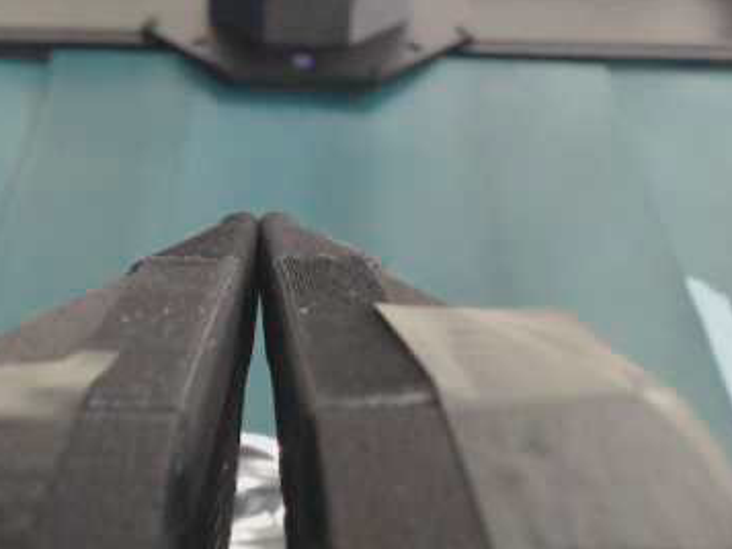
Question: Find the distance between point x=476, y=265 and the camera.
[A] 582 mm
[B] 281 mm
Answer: [A]

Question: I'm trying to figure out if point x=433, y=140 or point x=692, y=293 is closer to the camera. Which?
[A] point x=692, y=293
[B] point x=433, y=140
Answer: [A]

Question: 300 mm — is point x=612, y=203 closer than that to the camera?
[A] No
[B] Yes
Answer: [A]

